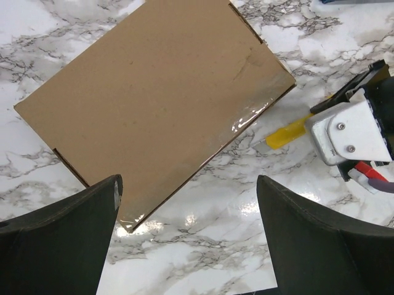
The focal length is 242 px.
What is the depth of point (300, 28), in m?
0.35
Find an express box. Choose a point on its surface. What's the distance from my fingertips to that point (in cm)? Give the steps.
Where the fingertips would meet: pixel (188, 180), depth: about 14.9 cm
Express box: pixel (154, 92), depth: about 26.8 cm
Ahead = object depth - fingertip depth = 26.8 - 14.9 = 11.9 cm
Right of the fingertips: about -4.3 cm
Down from the fingertips: about -8.3 cm
Total distance = sqrt(ahead^2 + right^2 + down^2) = sqrt(11.9^2 + (-4.3)^2 + (-8.3)^2) = 15.1 cm
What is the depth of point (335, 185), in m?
0.36
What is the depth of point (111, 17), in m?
0.32
